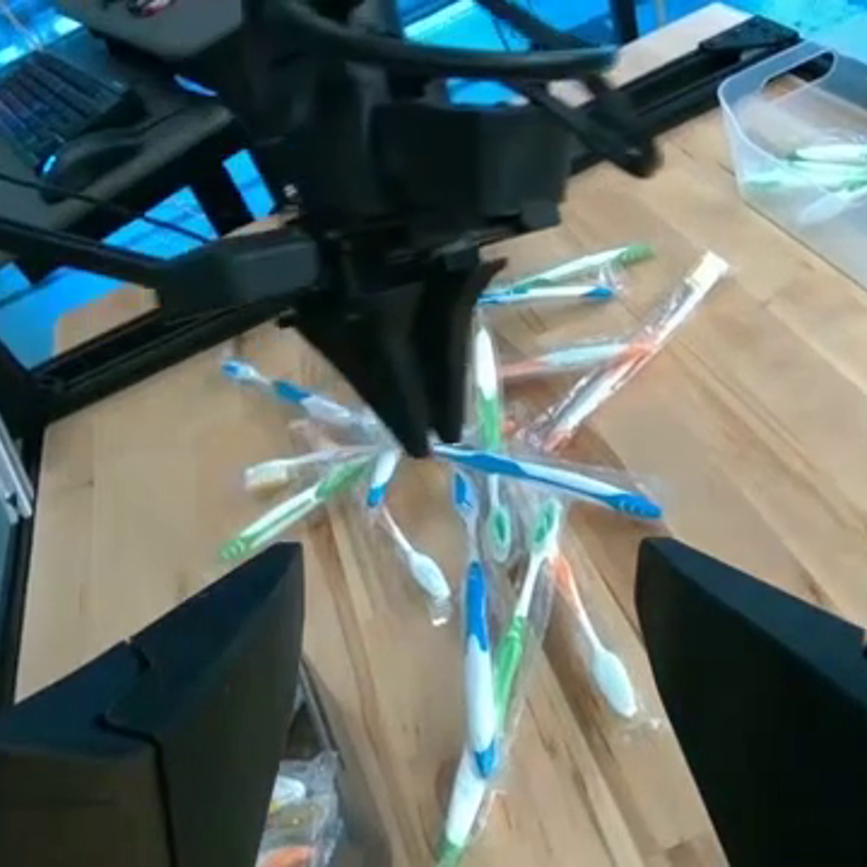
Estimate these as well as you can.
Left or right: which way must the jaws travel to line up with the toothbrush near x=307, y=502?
left
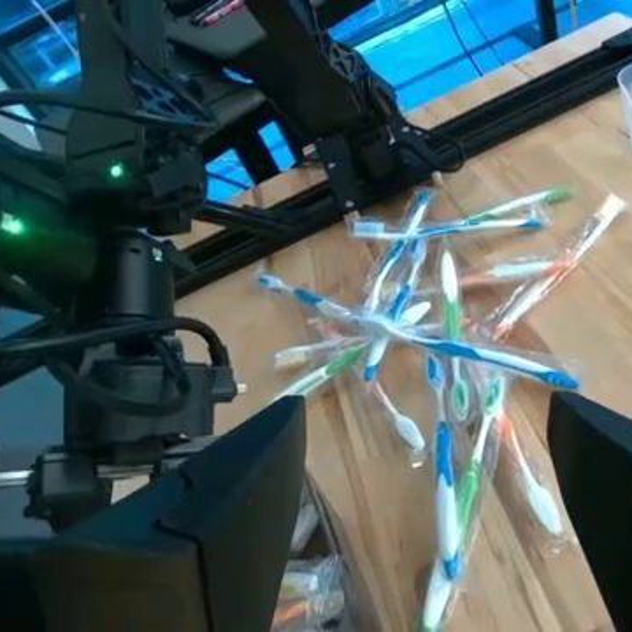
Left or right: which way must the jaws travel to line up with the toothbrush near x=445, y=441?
right
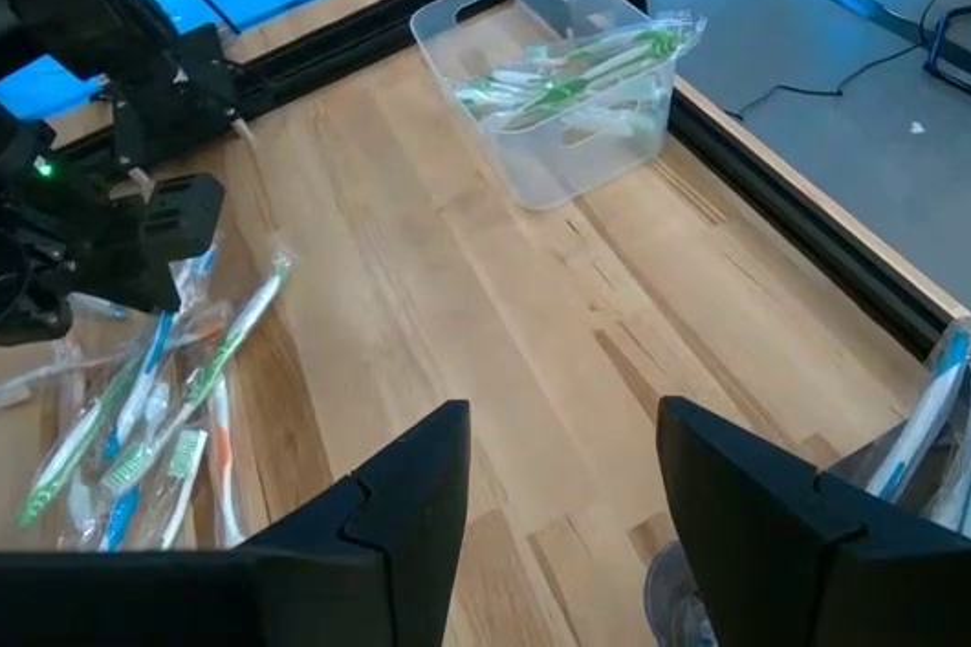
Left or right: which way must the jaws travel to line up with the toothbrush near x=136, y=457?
left
